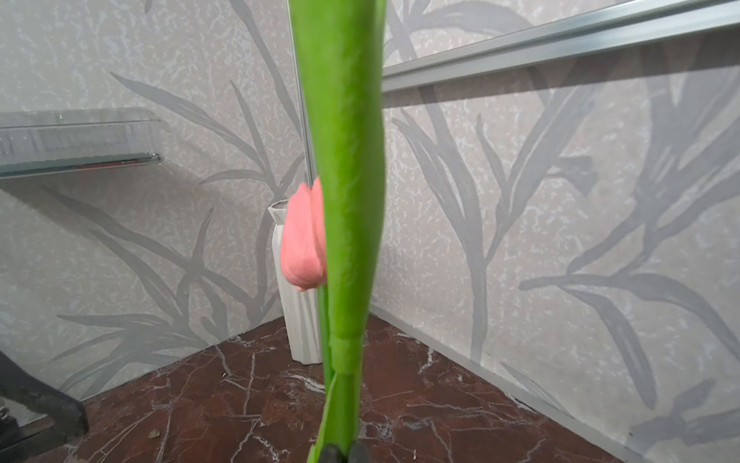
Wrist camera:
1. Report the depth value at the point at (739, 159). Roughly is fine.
30 cm.
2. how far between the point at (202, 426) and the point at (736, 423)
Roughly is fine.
57 cm.
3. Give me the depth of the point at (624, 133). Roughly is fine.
36 cm.
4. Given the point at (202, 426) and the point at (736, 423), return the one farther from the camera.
The point at (202, 426).
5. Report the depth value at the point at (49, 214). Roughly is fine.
50 cm.
